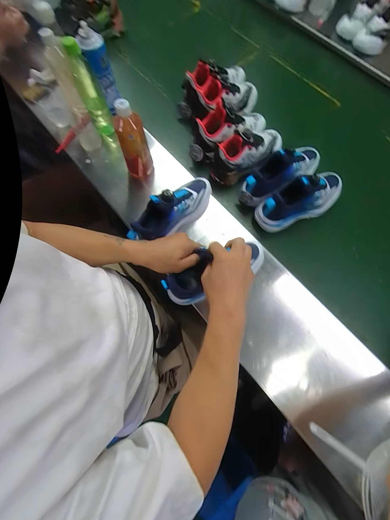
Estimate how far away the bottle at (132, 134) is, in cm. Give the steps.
Edges: (119, 98), (146, 179)
Physical size across the line of sight ≈ 21.5 cm
Apparent size = sqrt((146 - 119)^2 + (179 - 98)^2) = 85 px
Focal length ≈ 210 px
Distance from the camera = focal length * physical size / apparent size = 210 * 21.5 / 85 = 53.1 cm
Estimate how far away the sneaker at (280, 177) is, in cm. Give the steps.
Edges: (238, 198), (317, 151)
Physical size across the line of sight ≈ 25.6 cm
Apparent size = sqrt((317 - 238)^2 + (198 - 151)^2) = 92 px
Distance from the camera = focal length * physical size / apparent size = 210 * 25.6 / 92 = 58.4 cm
